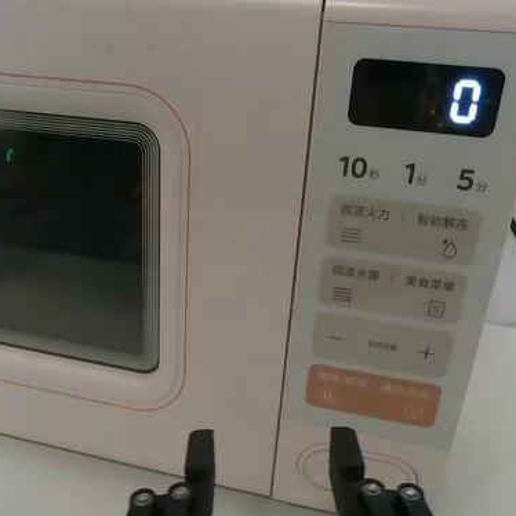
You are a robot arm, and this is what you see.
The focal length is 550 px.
Before I go further, how long is the orange key? Roughly is fine. -> about 2in
Quick one: depth of the orange key? Roughly is fine. -> about 10in
Guess how far the button is from the lens. Roughly is fine. -> about 10in
